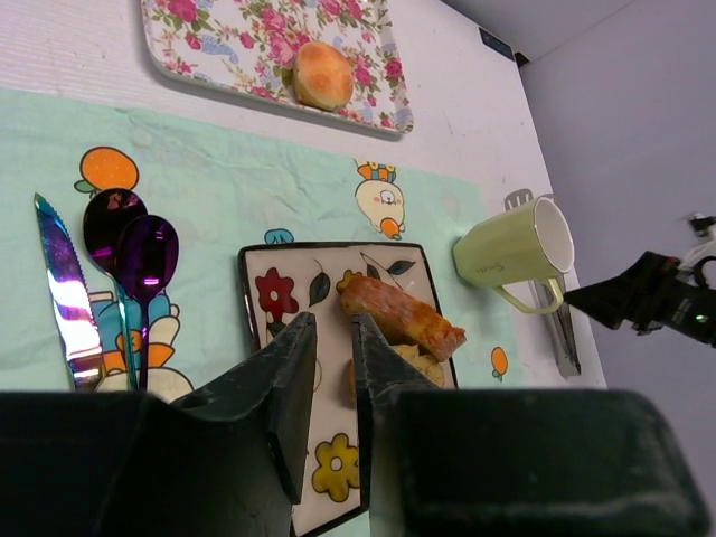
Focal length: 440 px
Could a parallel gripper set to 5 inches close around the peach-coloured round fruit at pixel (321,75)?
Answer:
yes
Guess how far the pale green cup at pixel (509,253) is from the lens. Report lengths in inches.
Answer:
17.8
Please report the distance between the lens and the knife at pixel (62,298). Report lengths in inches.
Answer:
10.2
